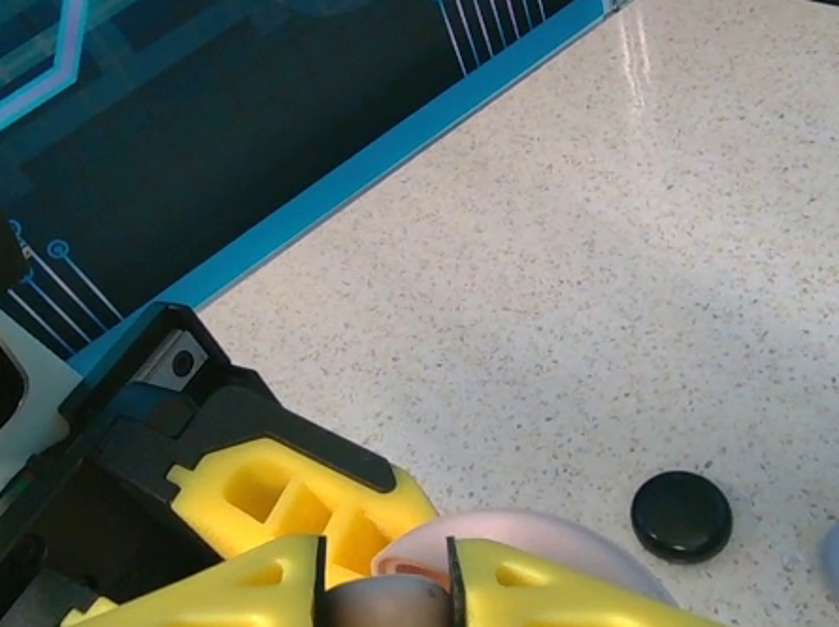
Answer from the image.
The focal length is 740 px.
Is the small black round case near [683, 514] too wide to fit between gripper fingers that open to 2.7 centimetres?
yes
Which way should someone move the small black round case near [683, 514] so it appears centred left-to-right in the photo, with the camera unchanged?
left
